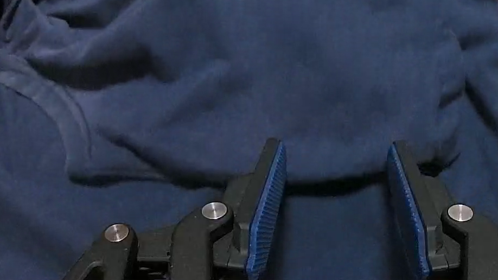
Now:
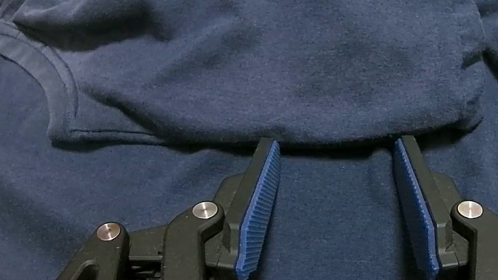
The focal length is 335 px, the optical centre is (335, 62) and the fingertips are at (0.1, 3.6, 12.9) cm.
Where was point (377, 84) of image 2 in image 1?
[359, 125]
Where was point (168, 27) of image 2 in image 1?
[169, 70]
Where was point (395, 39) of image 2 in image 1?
[377, 81]
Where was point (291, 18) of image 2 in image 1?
[281, 59]
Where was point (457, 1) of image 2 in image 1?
[437, 39]
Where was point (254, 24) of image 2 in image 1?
[247, 66]
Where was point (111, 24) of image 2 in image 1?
[117, 66]
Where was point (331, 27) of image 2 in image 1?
[317, 69]
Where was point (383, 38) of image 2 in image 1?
[366, 80]
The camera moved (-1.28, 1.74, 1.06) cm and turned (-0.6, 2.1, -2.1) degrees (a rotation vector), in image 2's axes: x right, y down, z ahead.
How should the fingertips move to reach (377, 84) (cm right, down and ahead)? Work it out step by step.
Same point in image 1: (359, 125)
Lens distortion: small
Corrected for the turn = (359, 125) rotated by (0.6, -2.1, 2.1) degrees = (344, 122)
Parallax in y = 122 - 84 = 38 px
Pixels from centre = 122 - 62 = 60 px
Depth = (focal length * move down - pixels from centre * move ahead) / parallax = (335 * 1.74 - 60 * 1.06) / 38 = (582.9 - 63.6) / 38 = 519.3 / 38 = 13.7 cm
Right of the camera = (x - centre x) * depth / focal length = (377 - 335) * 13.7 / 335 = 1.7 cm
Down from the camera = (y - centre y) * depth / focal length = (84 - 62) * 13.7 / 335 = 0.9 cm
From the fingertips = (right, down, depth) - fingertips = (1.7, 0.9, 13.7) - (0.1, 3.6, 12.9) = (1.6, -2.7, 0.8) cm
Between the fingers? no
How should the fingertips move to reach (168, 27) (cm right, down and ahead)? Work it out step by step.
Same point in image 1: (169, 70)
Lens distortion: too large to triangulate
Depth by eye ~ 16.1 cm
Right of the camera ~ -8.8 cm
Down from the camera ~ -1.8 cm
From the fingertips = (right, down, depth) - fingertips = (-8.8, -1.8, 16.1) - (0.1, 3.6, 12.9) = (-8.9, -5.4, 3.2) cm
Between the fingers? no
